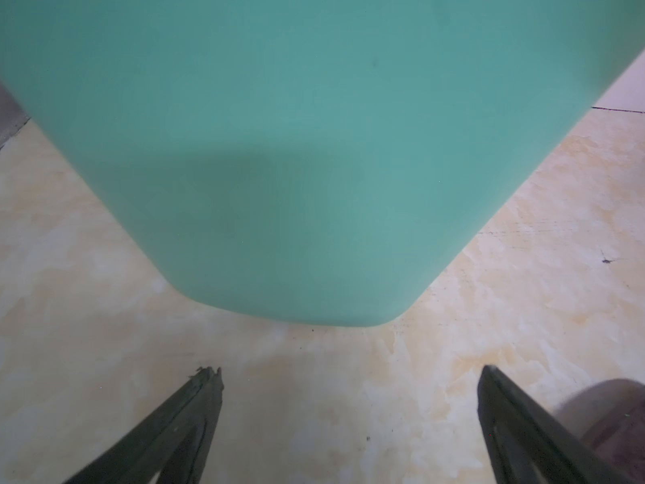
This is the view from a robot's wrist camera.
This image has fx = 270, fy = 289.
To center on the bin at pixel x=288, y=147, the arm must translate left.
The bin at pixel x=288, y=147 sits 7 cm from the camera.
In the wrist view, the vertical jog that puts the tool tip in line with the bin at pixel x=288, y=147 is 7 cm up.
